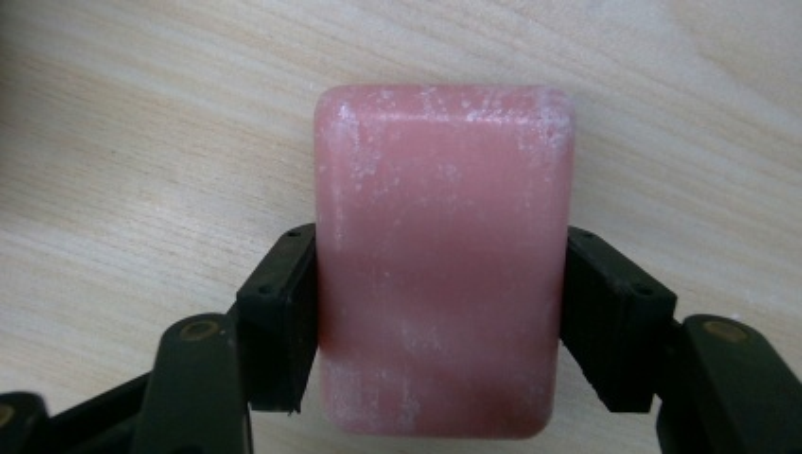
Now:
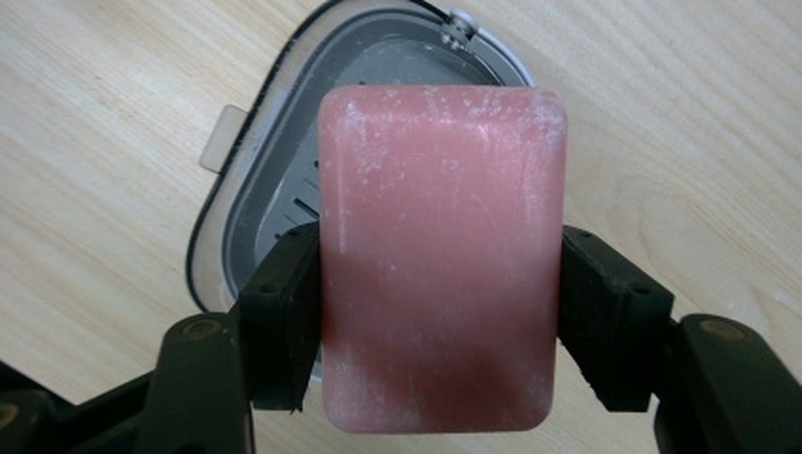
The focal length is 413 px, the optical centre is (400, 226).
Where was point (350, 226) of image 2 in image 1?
moved
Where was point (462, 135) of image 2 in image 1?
moved
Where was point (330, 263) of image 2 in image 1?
on the gripper
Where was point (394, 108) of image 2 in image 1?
moved
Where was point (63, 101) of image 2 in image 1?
out of view
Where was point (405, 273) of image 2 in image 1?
moved
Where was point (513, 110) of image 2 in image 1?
moved
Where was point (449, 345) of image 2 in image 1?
moved
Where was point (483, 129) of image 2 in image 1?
moved
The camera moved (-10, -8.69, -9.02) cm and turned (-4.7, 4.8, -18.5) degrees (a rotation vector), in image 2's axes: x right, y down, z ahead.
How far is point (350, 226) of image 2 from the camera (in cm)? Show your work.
In image 1: it moved, so can't triangulate
Estimated depth ≈ 7.7 cm
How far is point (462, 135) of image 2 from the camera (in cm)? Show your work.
In image 1: it moved, so can't triangulate
Estimated depth ≈ 7.4 cm
